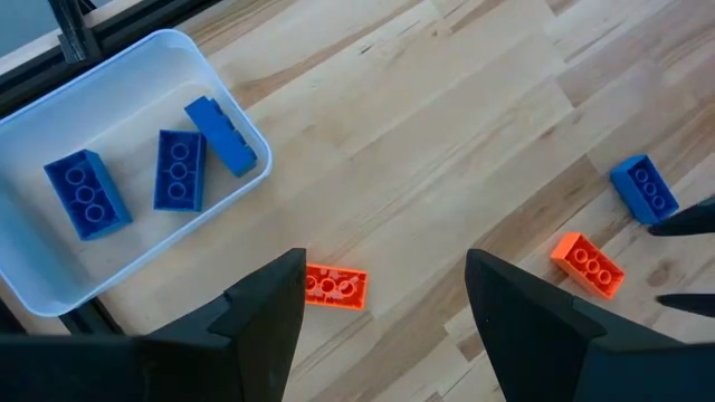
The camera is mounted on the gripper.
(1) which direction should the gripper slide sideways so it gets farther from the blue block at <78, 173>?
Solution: right
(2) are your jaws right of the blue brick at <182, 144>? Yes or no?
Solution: yes
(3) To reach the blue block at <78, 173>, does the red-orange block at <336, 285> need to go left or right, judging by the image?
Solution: left
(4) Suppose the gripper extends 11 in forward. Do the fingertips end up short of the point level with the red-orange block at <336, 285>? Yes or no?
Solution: no
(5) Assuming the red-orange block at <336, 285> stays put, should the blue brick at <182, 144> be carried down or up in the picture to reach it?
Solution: down
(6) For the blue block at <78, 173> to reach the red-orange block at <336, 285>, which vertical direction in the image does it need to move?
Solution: down
